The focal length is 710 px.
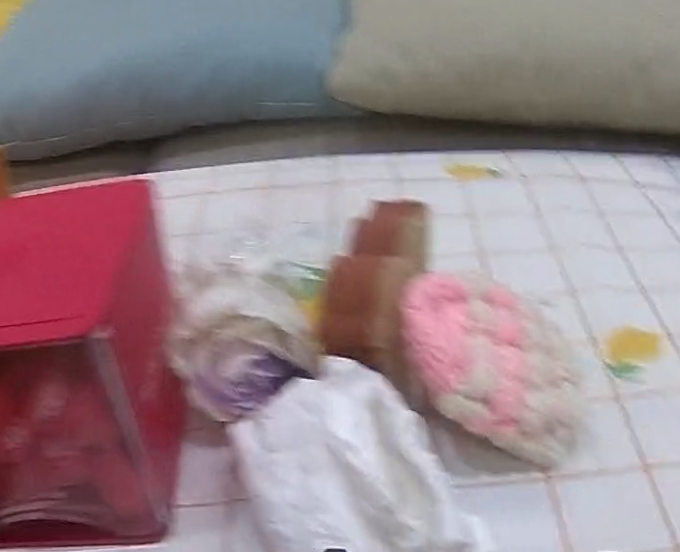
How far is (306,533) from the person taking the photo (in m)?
0.269

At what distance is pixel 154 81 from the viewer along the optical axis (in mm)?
640

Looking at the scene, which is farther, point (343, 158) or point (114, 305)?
point (343, 158)

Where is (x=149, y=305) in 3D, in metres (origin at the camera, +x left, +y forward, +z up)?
(0.085, 0.313, -0.011)

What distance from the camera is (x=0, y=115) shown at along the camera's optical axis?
25.24 inches

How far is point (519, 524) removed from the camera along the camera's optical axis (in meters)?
0.299

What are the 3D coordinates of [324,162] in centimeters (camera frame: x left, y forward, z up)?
(1.5, 60.6, 9.5)

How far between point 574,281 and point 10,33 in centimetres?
65.9

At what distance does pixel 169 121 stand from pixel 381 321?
1.396 feet

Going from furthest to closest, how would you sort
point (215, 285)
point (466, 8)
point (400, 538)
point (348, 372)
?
point (466, 8)
point (215, 285)
point (348, 372)
point (400, 538)

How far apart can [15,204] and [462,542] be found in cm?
25.7

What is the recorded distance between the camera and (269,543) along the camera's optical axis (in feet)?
0.986

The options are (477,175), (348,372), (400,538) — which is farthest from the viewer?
(477,175)

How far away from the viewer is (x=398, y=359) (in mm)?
320

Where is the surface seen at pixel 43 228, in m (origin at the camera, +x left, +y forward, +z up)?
(0.133, 0.306, 0.025)

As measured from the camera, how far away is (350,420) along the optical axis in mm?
296

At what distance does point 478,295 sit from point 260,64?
387 mm

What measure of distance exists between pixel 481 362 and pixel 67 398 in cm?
17.5

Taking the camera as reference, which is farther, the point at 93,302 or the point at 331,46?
the point at 331,46

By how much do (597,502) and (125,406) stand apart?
21.1cm

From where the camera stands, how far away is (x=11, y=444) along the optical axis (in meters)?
0.277

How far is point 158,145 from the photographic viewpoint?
27.87 inches

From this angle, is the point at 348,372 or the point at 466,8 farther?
the point at 466,8
